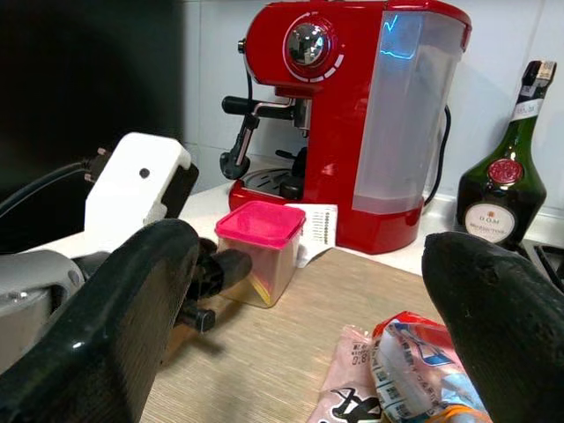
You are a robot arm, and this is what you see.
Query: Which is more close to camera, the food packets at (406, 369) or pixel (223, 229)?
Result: The food packets at (406, 369).
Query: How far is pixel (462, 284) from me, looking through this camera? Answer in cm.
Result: 8.0 centimetres.
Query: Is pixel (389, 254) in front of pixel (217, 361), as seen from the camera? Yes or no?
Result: No.
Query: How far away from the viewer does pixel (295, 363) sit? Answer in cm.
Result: 24.6 centimetres.
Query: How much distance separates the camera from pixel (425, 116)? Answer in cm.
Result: 40.2 centimetres.
